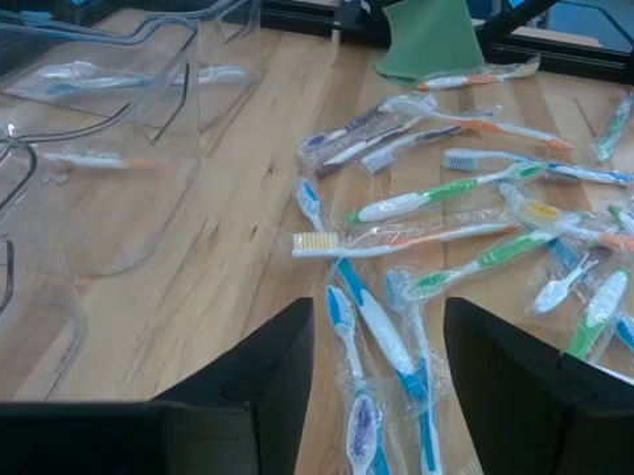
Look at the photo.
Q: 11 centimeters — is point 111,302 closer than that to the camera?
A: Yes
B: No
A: B
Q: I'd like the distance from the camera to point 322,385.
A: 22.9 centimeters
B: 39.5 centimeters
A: A
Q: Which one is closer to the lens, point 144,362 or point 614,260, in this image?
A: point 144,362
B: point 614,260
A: A
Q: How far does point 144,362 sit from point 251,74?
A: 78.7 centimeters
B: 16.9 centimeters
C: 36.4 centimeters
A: C
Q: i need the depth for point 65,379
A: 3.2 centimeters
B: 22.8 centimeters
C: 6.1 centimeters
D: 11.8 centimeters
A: B
